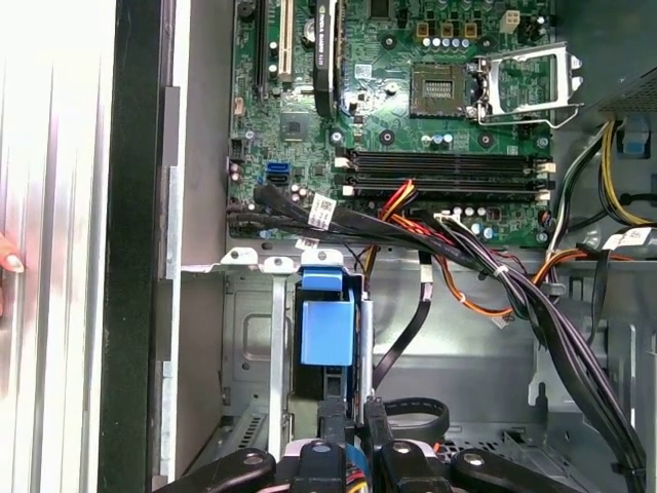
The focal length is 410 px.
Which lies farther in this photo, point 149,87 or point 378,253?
point 378,253

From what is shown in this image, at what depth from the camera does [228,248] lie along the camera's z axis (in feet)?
1.038

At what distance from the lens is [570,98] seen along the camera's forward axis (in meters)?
0.291

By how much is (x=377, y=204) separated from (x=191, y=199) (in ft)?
0.438

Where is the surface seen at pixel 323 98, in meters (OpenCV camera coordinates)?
(-0.002, -0.095, 0.254)

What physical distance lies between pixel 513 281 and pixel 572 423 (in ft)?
0.396

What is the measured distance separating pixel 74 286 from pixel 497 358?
34.6cm

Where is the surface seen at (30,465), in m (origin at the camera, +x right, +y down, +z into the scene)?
(-0.240, 0.174, 0.326)

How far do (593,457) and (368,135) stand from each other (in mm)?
264

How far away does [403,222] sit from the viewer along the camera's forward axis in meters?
0.265

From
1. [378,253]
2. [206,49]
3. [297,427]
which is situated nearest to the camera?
[297,427]

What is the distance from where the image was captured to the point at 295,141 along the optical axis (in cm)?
31.1

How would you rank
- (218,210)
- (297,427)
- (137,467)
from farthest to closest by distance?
(218,210)
(297,427)
(137,467)

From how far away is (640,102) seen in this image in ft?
0.861

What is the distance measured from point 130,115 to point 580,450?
32.5cm

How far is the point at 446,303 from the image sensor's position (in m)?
0.325

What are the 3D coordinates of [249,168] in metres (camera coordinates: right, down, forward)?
(-0.058, -0.062, 0.310)

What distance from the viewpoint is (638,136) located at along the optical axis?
0.316 meters

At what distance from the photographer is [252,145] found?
311mm

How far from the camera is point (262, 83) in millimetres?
306

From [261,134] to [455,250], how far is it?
6.61 inches

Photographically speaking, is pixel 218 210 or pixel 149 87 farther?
pixel 218 210

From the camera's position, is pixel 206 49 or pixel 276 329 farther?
pixel 206 49
